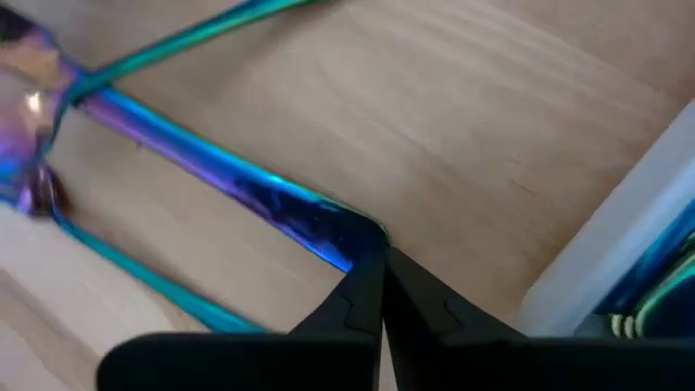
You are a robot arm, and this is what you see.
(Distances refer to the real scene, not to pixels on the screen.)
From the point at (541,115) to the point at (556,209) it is 27 mm.
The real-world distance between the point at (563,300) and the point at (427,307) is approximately 47 mm.
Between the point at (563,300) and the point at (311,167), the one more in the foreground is the point at (563,300).
